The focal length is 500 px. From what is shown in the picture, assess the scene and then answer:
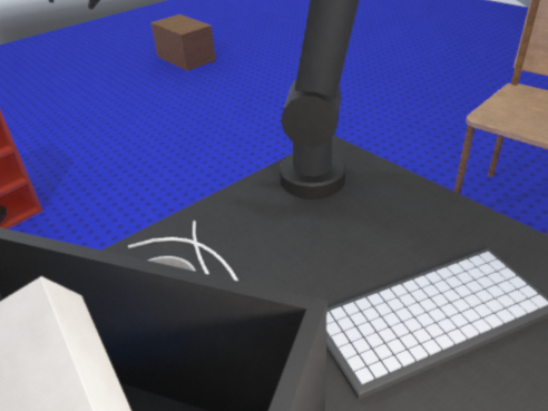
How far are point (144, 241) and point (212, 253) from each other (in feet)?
0.411

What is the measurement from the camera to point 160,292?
18.15 inches

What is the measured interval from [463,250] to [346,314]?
0.236 m

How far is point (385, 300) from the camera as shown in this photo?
67.5 centimetres

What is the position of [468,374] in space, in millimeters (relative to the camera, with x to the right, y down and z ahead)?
(232, 203, 598)

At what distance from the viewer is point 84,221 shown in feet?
7.444

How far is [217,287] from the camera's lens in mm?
429

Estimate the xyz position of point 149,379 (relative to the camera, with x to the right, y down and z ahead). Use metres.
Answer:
(-0.145, 0.203, 0.573)

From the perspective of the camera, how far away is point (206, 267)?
2.512 feet

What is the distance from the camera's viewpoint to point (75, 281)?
0.500 m

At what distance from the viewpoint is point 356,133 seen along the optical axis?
278.7 cm

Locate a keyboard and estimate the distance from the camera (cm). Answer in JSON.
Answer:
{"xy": [430, 320], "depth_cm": 64.4}

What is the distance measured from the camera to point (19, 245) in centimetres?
49.5
